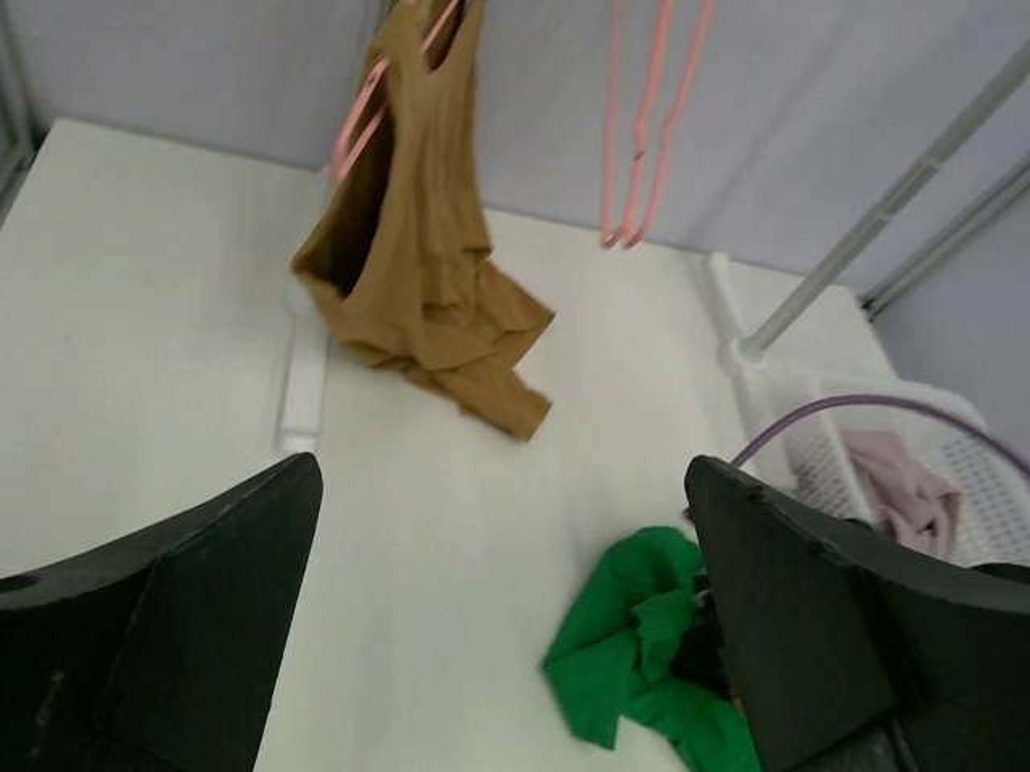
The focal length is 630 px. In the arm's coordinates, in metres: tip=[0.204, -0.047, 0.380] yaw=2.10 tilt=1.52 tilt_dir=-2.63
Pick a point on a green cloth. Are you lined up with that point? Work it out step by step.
Green cloth: at (613, 650)
Where the gripper would land if lowered vertically: (328, 725)
Gap right in the picture: about 0.203 m
Gap up in the picture: about 0.061 m
Picture right, in the arm's axes = (cos(yaw), sin(yaw)) = (cos(2.10), sin(2.10)) = (-0.505, 0.863)
Picture up, in the arm's axes = (-sin(yaw), cos(yaw)) = (-0.863, -0.505)
Move = gap right * picture right + gap up * picture up = 0.203 * (-0.505, 0.863) + 0.061 * (-0.863, -0.505) = (-0.155, 0.144) m
Goal = tip + move = (0.204, -0.047) + (-0.155, 0.144) = (0.049, 0.097) m
Length of the move = sqrt((-0.155)^2 + 0.144^2) = 0.212 m
Lined up (within 0.02 m)? 0.212 >= 0.02, so no
